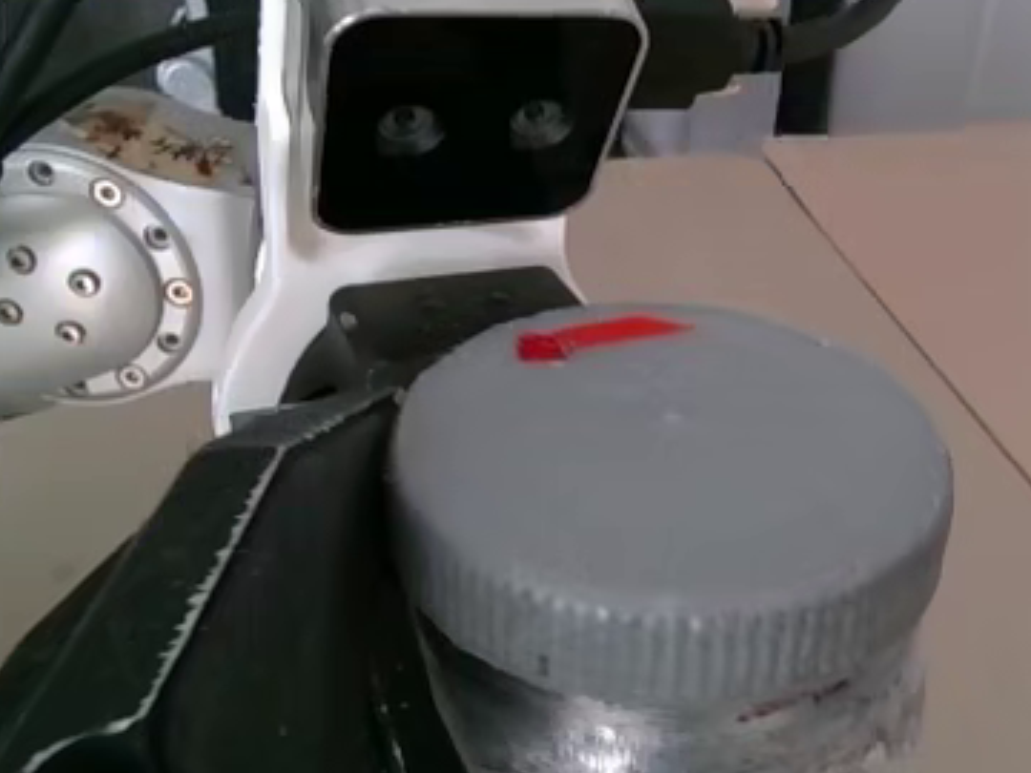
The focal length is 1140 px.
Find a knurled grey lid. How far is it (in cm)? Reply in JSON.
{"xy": [662, 502], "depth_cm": 8.6}
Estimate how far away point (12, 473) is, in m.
0.405
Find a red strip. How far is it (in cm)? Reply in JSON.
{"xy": [571, 339], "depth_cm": 10.7}
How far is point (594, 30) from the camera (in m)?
0.140
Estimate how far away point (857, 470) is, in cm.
9.2
